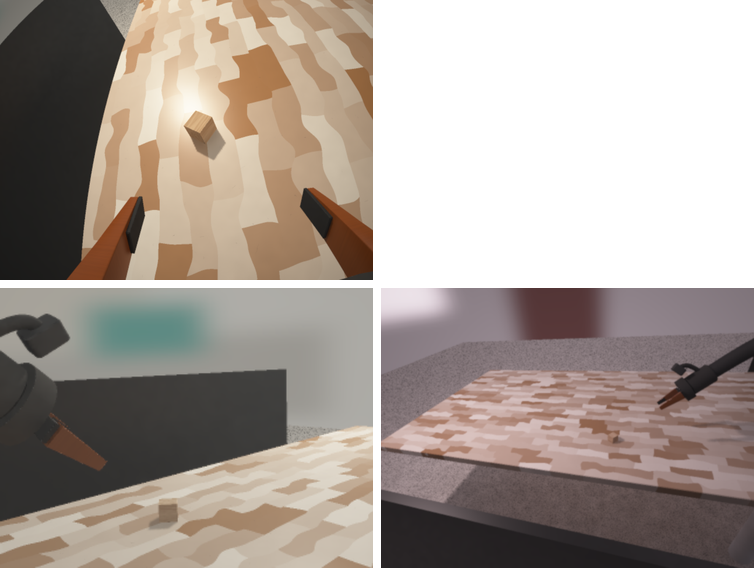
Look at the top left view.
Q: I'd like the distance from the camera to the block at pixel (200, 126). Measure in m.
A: 0.293 meters
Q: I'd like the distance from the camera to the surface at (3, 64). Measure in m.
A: 0.473 meters
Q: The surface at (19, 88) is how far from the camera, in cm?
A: 52.9 centimeters
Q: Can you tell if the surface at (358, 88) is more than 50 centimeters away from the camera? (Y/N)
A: N
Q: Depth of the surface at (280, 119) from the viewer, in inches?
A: 11.4 inches
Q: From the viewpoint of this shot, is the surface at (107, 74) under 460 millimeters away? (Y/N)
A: N
